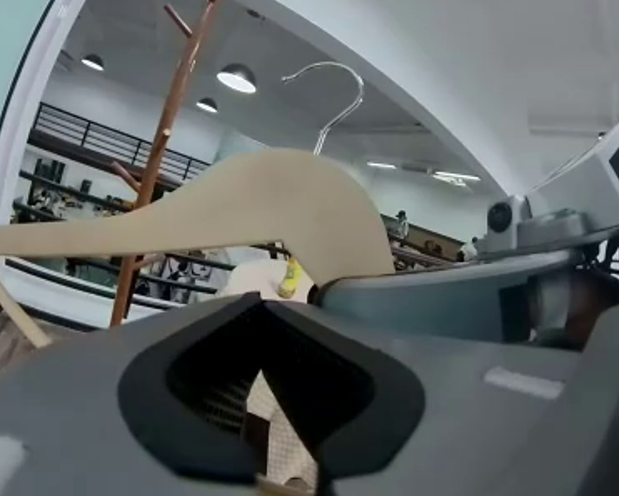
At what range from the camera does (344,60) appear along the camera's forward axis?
153.7cm

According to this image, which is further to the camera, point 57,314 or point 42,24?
point 57,314

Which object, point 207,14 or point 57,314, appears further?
point 57,314

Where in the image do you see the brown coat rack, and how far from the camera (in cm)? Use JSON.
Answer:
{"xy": [161, 141], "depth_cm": 52.7}

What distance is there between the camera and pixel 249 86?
256.2cm

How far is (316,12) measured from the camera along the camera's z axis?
3.908 ft

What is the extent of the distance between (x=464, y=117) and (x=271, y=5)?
2.573m

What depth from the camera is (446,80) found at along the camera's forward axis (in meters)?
2.188

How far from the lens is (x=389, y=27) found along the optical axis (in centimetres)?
157.8

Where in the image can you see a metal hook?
[359,80]

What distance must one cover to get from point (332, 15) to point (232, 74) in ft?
5.289

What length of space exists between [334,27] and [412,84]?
961 mm

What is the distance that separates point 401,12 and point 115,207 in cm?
274.2

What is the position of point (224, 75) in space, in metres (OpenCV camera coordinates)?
(-0.968, -2.010, 2.385)

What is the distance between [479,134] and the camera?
289.4cm

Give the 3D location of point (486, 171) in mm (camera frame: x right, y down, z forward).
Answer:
(2530, -915, 3206)

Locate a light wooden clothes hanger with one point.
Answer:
[226, 212]

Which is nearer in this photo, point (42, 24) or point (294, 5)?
point (42, 24)

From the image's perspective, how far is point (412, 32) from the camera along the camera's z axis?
67.16 inches

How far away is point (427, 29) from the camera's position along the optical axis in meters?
1.757
